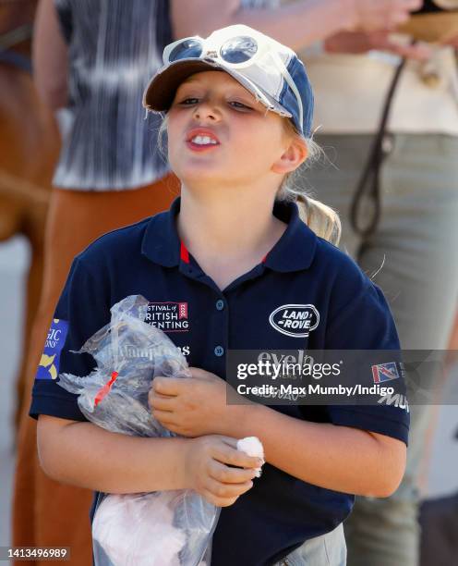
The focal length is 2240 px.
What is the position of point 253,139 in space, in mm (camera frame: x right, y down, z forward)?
(44, -256, 3994)

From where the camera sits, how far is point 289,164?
4211 millimetres

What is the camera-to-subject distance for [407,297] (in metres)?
6.13

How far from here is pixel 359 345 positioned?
3.90m

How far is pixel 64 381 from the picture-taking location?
12.6 feet

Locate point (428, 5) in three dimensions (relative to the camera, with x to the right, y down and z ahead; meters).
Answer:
(0.54, -0.75, 6.01)

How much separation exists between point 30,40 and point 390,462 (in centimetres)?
636

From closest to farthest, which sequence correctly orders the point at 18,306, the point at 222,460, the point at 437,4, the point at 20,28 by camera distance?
the point at 222,460 → the point at 437,4 → the point at 20,28 → the point at 18,306

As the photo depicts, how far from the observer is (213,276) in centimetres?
403

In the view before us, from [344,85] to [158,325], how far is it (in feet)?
8.06

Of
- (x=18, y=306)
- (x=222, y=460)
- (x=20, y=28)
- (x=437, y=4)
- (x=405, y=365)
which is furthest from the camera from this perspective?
(x=18, y=306)

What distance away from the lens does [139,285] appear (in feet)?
13.2

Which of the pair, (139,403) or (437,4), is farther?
(437,4)

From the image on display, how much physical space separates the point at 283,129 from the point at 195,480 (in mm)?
791

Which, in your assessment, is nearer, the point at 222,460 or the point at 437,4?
the point at 222,460

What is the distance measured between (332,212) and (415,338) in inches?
58.8

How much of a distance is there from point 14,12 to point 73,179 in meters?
4.25

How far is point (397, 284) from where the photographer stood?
6.15m

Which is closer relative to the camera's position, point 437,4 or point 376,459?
point 376,459

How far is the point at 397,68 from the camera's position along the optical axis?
629 cm

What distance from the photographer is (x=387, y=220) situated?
20.4 feet

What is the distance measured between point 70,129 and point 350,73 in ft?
2.64

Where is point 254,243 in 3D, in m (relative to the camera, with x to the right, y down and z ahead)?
(0.05, -0.07, 4.13)
